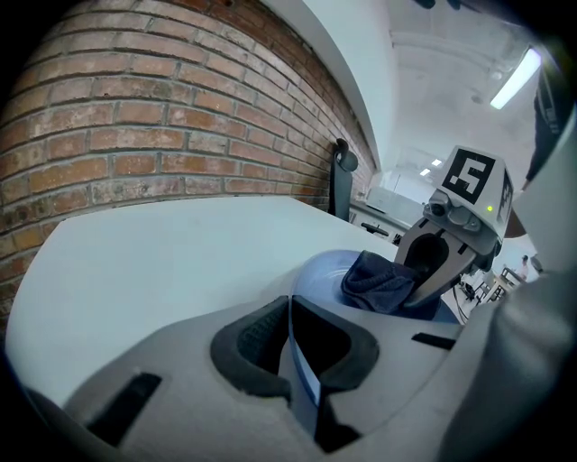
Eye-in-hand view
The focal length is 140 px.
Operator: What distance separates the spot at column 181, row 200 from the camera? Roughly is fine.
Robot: 315 millimeters.
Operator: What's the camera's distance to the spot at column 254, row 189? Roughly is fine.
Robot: 508 millimeters.
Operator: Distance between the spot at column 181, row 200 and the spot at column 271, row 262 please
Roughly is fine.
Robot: 316 millimeters.
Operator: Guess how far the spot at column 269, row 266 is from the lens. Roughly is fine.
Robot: 201 millimeters.
